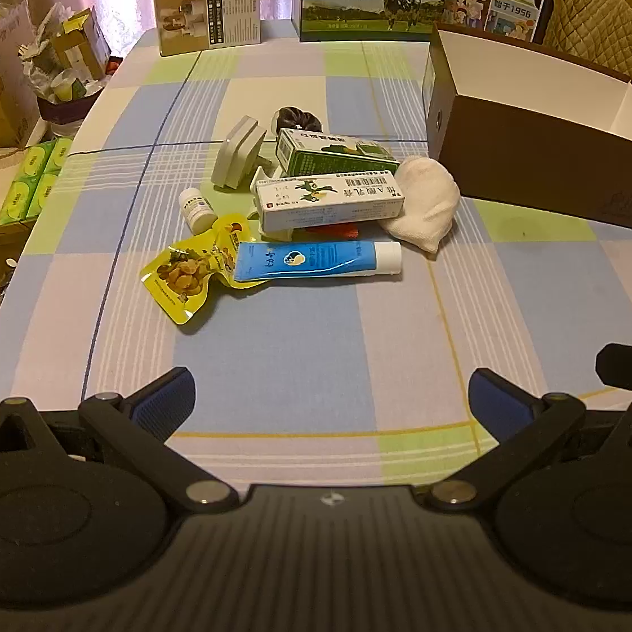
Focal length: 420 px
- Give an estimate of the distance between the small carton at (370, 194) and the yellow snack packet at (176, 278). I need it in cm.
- Straight line: 18.0 centimeters.
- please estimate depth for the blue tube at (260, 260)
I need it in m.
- The blue tube at (260, 260) sits about 0.360 meters away.
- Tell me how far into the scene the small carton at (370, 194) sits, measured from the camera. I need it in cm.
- It's about 36.2 centimeters away.
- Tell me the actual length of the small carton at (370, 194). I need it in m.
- I make the small carton at (370, 194) about 0.127 meters.
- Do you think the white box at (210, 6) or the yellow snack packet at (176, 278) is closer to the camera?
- Going with the yellow snack packet.
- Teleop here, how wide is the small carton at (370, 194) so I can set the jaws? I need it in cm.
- Something like 4.4 centimeters.
